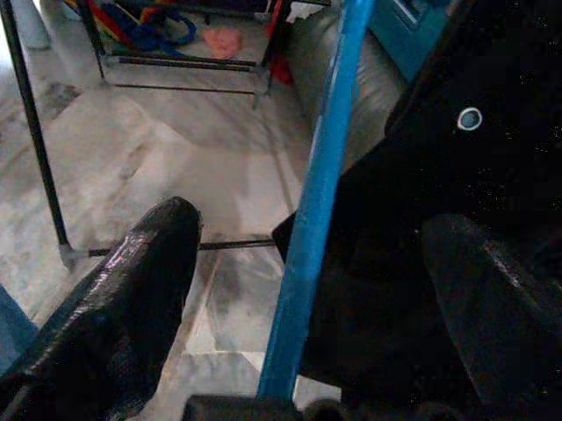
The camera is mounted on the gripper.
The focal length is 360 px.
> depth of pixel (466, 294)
Somewhere near 8.0 cm.
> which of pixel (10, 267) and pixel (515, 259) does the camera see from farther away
That would be pixel (10, 267).
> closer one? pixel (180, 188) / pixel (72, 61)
Looks like pixel (180, 188).
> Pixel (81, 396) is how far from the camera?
I'd say 5.9 cm.
